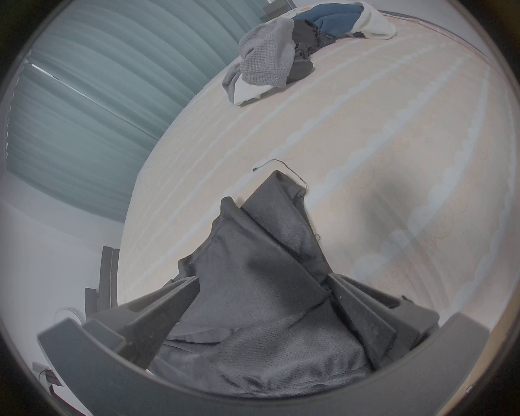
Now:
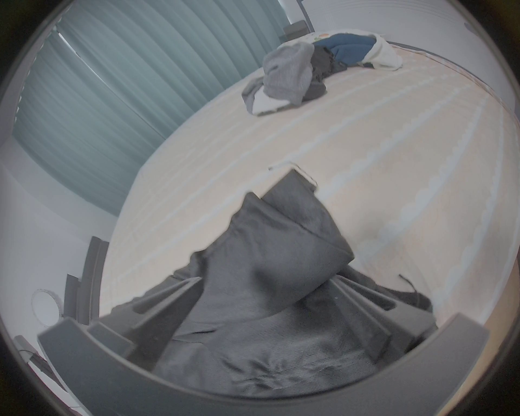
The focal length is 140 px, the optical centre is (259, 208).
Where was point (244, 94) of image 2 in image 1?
[224, 84]
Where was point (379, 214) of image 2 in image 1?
[383, 221]
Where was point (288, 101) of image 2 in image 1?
[270, 86]
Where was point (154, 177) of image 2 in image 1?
[150, 183]
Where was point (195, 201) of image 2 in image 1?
[186, 209]
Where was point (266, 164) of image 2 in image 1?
[250, 163]
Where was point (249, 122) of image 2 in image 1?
[233, 114]
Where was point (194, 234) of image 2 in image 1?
[187, 246]
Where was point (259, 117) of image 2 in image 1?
[242, 107]
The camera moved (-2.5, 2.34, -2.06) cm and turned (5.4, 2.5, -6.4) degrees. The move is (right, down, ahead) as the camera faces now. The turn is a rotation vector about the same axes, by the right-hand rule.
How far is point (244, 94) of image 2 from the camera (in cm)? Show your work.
Match in image 1: (224, 84)
Lens distortion: too large to triangulate
Estimated depth ~ 35.2 cm
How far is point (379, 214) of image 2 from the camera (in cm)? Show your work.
Match in image 1: (383, 221)
Lens distortion: too large to triangulate
Estimated depth ~ 11.2 cm
